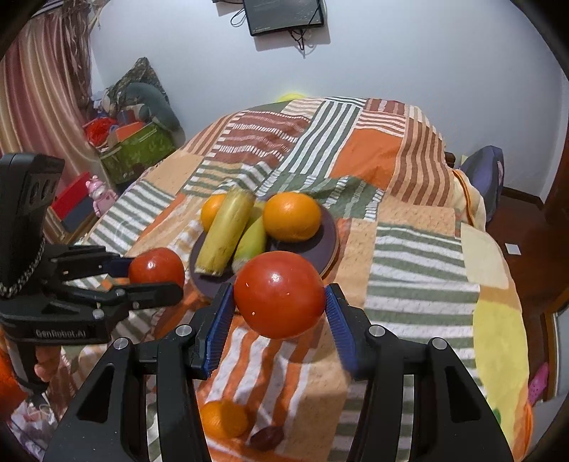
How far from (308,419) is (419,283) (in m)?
0.165

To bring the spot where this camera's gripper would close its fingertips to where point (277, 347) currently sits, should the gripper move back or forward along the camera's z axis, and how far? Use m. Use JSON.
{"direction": "forward", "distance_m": 0.047}

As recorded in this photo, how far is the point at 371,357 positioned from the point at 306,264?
0.059m

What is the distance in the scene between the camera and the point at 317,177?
0.378m

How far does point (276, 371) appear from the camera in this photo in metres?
0.158

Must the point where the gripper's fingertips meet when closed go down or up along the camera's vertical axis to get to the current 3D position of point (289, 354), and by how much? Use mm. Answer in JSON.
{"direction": "down", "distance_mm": 65}

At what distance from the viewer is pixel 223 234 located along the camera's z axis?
0.243m

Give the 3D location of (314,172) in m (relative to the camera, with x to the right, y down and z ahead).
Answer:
(0.066, -0.114, 0.384)

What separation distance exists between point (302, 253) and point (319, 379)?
0.148 m

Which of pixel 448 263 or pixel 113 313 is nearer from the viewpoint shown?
pixel 113 313

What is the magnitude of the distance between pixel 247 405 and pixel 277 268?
13.3 cm

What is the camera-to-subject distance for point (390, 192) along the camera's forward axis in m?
0.338

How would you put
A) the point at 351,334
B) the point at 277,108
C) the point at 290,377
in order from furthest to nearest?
1. the point at 277,108
2. the point at 290,377
3. the point at 351,334

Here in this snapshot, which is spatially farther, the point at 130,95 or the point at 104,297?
the point at 130,95

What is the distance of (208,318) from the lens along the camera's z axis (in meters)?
0.082

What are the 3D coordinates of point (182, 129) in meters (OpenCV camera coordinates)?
(-0.724, -0.807, 1.423)

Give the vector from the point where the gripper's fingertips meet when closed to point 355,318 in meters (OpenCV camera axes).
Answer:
(0.031, -0.002, -0.046)

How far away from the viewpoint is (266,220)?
0.252 meters

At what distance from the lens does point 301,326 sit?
102 mm

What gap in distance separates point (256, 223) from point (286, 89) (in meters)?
1.155

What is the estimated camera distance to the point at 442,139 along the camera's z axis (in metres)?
0.414

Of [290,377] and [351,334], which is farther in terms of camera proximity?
[290,377]

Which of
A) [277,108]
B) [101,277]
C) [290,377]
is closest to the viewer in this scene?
[290,377]

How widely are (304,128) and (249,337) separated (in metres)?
0.454

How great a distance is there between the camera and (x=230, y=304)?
0.105 meters

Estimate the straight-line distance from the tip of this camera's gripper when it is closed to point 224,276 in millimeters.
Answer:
138

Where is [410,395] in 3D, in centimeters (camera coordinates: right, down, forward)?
(10.1, 12.1, 11.0)
